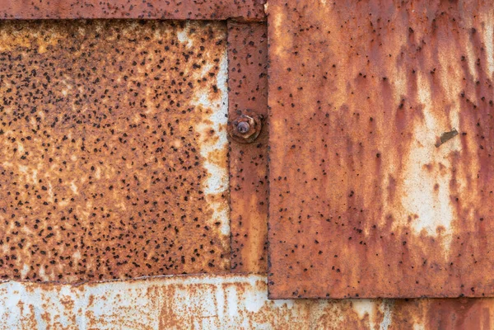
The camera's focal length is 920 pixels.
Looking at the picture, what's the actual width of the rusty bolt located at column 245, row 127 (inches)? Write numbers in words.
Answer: one inch
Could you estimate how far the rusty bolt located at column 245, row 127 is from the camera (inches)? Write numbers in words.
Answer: twenty-eight inches
